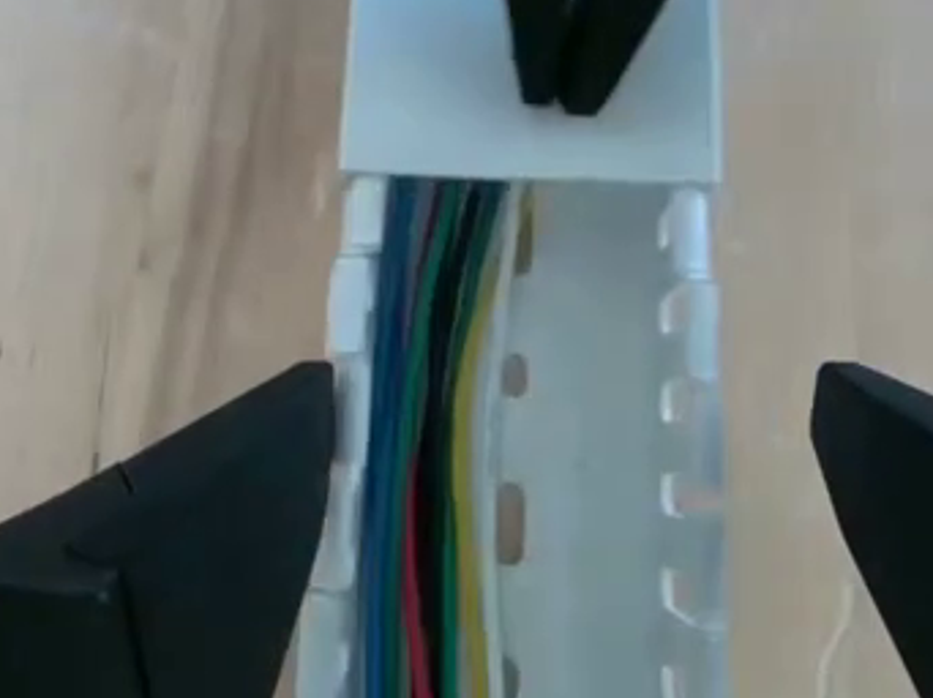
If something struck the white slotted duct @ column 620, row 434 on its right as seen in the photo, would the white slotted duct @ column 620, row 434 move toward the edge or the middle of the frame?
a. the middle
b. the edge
a
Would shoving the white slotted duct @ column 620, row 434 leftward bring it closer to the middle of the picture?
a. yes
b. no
a
